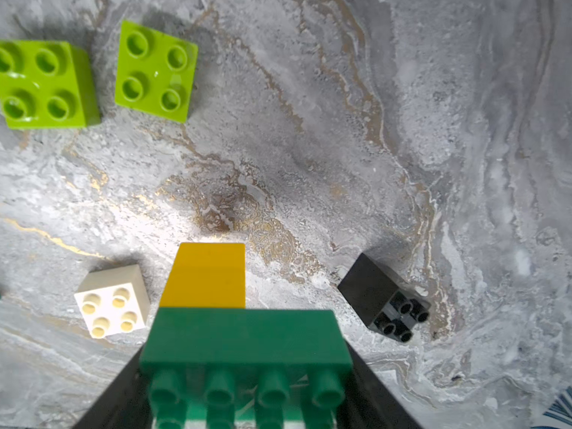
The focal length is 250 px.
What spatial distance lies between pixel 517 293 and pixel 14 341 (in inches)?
16.08

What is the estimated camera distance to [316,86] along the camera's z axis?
0.147 metres

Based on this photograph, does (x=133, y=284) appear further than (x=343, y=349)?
Yes

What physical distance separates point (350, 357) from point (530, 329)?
0.317 m

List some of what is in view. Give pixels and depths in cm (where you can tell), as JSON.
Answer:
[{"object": "yellow brick", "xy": [206, 276]}, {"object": "black brick", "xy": [385, 296], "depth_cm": 17.0}, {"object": "white brick", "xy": [113, 300], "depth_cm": 13.0}, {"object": "dark green long brick", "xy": [245, 347], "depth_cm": 7.0}]

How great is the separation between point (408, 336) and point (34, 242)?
23.7cm

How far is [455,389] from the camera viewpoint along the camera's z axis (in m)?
0.300

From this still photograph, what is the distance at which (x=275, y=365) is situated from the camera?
0.068 m

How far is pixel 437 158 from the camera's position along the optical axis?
0.621ft

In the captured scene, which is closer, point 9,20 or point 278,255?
point 9,20

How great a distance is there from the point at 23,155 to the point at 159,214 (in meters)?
0.073

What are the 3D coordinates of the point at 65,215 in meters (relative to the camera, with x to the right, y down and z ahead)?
(-0.126, 0.000, 0.126)

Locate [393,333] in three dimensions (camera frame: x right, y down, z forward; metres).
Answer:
(0.068, 0.072, 0.177)

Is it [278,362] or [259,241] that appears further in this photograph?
[259,241]

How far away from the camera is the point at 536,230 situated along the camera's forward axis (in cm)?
24.5

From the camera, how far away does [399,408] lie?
68 millimetres

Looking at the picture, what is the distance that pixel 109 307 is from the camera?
13.2 cm

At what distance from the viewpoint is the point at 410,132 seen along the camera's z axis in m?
0.176
